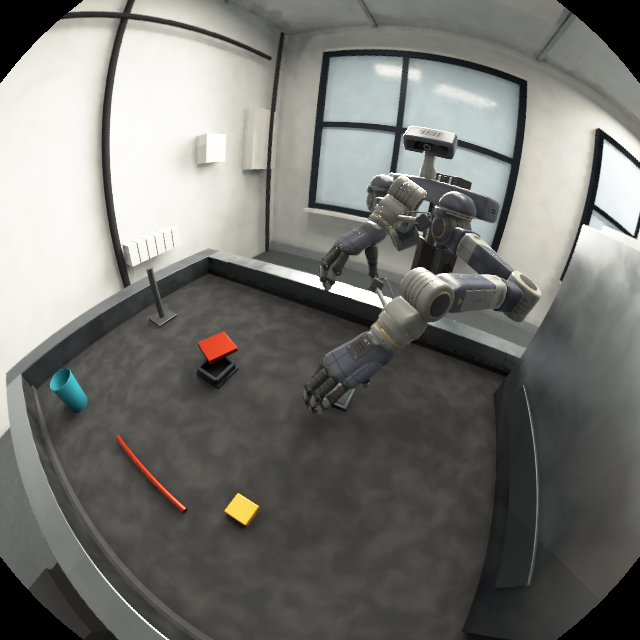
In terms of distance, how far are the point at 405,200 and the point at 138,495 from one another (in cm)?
74.0

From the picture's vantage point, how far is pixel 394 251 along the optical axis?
2846mm

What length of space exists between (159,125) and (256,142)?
1204 mm

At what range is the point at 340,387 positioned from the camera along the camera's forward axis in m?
0.352

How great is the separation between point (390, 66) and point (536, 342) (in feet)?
10.433

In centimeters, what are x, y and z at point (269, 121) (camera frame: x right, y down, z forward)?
(-61.5, -241.7, 217.2)

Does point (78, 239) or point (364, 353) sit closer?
point (364, 353)

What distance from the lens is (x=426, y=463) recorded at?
34.7cm

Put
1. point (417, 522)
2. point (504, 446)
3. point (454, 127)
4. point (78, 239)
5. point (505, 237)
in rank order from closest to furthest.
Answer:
point (417, 522) → point (504, 446) → point (78, 239) → point (454, 127) → point (505, 237)

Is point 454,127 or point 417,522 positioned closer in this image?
point 417,522

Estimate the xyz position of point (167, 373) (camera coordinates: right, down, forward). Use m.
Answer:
(-0.344, 0.121, 0.457)

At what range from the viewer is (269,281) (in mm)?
756

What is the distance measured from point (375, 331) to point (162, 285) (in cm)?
70.9

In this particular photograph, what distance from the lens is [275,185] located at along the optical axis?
305.5cm

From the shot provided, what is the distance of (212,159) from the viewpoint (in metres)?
1.787

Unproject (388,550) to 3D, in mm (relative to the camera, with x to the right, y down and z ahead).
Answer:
(100, 336, 223)

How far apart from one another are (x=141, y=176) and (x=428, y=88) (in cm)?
300.5

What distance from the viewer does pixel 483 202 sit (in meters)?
0.527

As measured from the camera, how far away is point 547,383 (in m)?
0.274

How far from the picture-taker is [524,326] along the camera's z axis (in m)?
2.358

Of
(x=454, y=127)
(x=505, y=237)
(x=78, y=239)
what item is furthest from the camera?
(x=505, y=237)

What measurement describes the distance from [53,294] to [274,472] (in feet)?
6.853

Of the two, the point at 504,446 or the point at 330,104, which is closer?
the point at 504,446
